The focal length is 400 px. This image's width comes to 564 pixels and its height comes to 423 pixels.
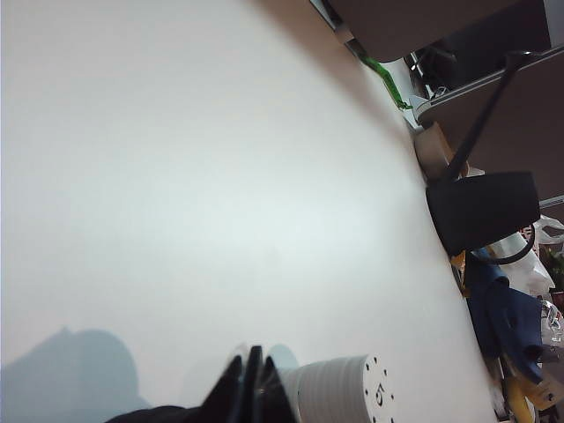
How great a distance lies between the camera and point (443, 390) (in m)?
0.466

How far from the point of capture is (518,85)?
75.2cm

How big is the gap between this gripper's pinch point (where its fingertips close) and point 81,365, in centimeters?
7.4

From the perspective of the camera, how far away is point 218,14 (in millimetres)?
290

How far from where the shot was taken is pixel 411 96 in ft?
3.144

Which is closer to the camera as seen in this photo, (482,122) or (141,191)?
(141,191)

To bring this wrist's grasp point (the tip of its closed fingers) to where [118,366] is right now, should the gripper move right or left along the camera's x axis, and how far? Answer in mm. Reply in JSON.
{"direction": "left", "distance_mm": 53}

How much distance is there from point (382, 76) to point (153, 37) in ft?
1.913

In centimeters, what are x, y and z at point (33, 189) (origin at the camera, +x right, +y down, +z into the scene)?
(-8.9, -0.8, 14.0)

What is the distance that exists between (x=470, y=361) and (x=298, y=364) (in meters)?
0.502

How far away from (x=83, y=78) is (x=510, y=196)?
707 millimetres

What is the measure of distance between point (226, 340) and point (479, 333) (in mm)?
689

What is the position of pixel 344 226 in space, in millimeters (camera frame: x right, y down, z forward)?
(50, 13, 368)

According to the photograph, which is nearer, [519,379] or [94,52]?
[94,52]

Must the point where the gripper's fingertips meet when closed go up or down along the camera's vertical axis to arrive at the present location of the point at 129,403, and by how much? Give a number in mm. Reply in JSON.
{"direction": "down", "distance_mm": 31}

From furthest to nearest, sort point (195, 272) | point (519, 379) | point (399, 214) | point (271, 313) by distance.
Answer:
1. point (519, 379)
2. point (399, 214)
3. point (271, 313)
4. point (195, 272)

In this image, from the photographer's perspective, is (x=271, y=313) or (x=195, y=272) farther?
(x=271, y=313)

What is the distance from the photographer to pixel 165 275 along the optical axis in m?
0.176

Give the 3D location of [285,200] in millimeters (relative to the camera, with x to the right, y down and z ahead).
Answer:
(-3, -9, 290)

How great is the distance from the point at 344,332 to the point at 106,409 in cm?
19.6

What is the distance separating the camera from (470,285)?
30.24 inches

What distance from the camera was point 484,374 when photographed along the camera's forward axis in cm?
69.8

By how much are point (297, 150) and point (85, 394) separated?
24.1 cm

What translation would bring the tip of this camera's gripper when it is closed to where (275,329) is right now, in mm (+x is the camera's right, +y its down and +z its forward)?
(1, 30, 137)

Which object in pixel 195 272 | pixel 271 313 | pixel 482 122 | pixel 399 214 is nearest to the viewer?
pixel 195 272

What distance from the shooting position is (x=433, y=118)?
82.1cm

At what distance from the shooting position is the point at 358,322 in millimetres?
329
